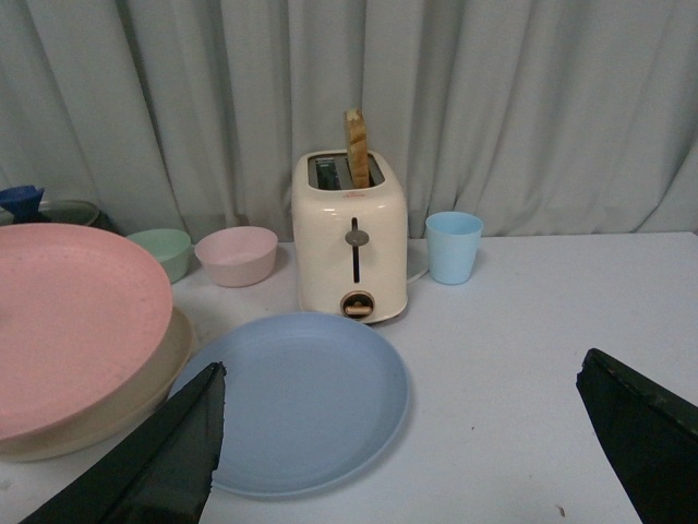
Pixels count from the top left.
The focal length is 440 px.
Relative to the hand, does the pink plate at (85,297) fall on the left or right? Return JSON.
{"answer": "left"}
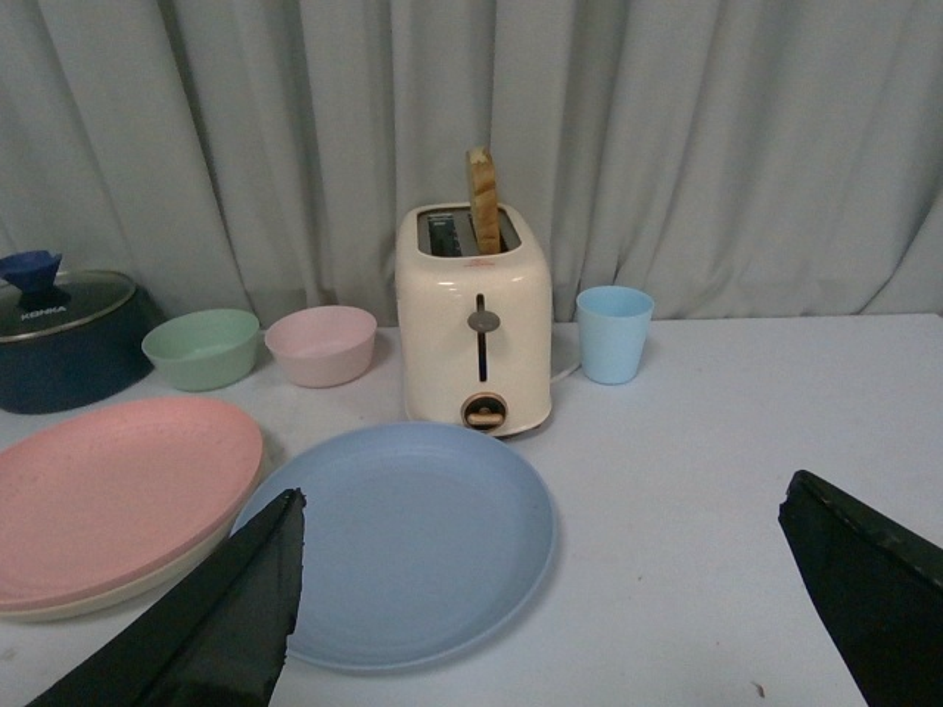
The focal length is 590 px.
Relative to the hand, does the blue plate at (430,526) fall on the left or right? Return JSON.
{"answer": "left"}
